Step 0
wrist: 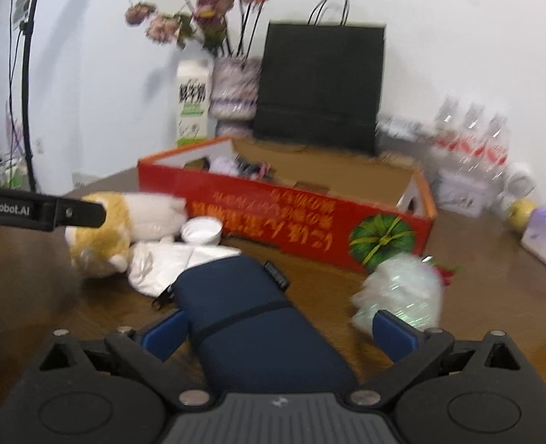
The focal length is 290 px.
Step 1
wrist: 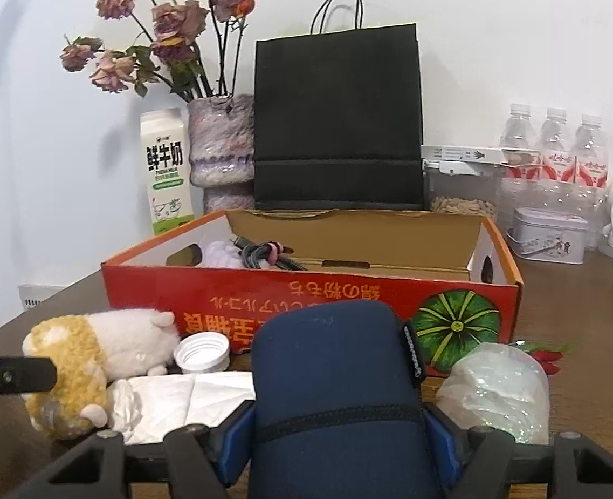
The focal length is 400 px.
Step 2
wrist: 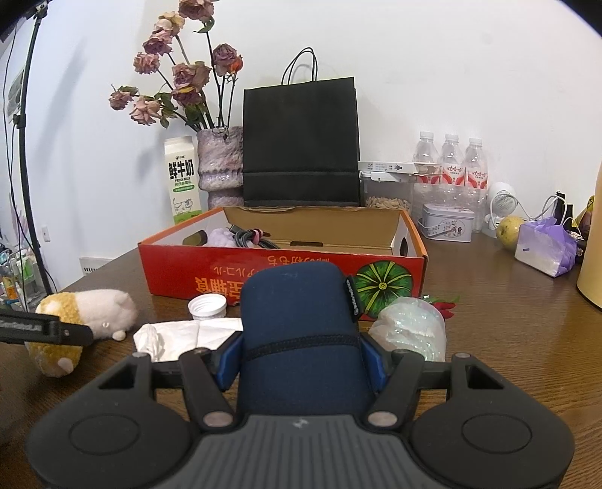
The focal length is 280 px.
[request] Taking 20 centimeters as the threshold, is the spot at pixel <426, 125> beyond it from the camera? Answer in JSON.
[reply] {"estimate": true}
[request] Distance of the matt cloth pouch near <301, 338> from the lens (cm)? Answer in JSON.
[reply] {"estimate_cm": 11.9}
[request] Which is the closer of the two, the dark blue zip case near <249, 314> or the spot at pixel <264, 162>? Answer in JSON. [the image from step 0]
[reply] {"estimate": "dark blue zip case near <249, 314>"}
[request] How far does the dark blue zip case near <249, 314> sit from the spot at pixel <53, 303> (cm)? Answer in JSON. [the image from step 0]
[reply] {"estimate_cm": 17.5}
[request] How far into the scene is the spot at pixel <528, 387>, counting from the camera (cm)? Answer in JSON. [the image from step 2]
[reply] {"estimate_cm": 15.6}
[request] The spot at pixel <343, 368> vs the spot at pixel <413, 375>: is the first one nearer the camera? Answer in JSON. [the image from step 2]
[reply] {"estimate": false}
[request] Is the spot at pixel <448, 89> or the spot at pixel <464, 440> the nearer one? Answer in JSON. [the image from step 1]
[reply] {"estimate": "spot at pixel <464, 440>"}
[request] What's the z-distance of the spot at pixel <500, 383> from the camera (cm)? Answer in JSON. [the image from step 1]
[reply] {"estimate_cm": 15.0}
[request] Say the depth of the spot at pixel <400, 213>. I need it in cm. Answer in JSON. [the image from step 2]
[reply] {"estimate_cm": 42.0}
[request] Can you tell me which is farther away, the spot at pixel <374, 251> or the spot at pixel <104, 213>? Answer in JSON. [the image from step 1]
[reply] {"estimate": "spot at pixel <104, 213>"}
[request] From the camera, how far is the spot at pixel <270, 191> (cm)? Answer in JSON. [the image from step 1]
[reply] {"estimate_cm": 61.6}
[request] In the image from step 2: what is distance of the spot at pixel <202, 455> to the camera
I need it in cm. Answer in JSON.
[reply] {"estimate_cm": 4.2}
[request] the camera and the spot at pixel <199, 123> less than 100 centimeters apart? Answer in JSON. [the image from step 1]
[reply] {"estimate": true}
